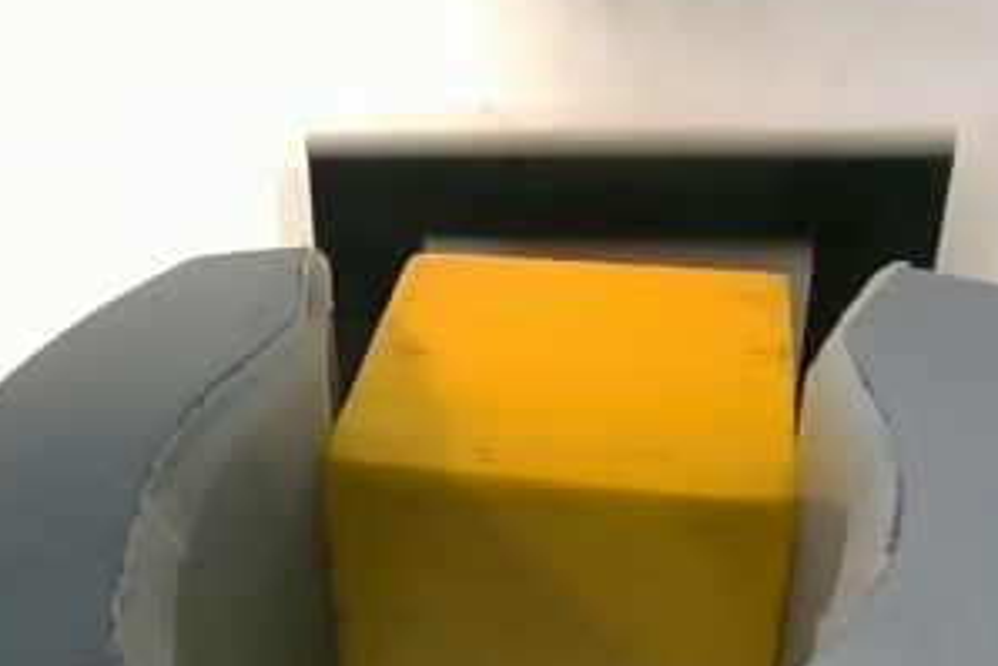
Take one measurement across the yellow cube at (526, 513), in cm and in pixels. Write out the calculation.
True span ≈ 3.8 cm
Edges: (329, 513), (792, 513)
Apparent span = 792 - 329 = 463 px
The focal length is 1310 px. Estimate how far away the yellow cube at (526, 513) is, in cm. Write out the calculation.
Depth = focal length * true span / apparent span = 1310 * 3.8 / 463 = 10.8 cm
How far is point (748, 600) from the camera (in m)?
0.11
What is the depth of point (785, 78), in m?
0.19
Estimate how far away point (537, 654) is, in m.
0.12
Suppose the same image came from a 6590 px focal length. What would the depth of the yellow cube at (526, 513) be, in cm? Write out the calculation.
Depth = focal length * true span / apparent span = 6590 * 3.8 / 463 = 54.1 cm
